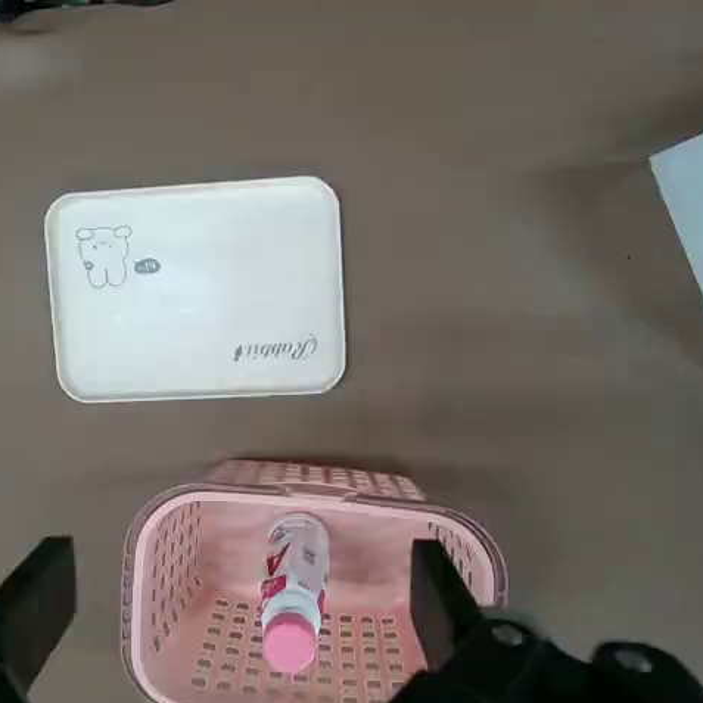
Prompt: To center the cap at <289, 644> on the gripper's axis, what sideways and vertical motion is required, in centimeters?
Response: right: 1.4 and down: 18.9

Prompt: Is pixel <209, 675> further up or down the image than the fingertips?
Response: Down

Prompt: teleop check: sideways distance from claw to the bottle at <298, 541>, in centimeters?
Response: right: 2.2

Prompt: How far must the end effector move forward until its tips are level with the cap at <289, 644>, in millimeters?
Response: 240

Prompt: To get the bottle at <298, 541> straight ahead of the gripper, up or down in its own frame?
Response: down

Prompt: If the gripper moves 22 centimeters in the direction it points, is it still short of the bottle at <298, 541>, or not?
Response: Yes

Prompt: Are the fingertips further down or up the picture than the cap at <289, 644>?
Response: Up

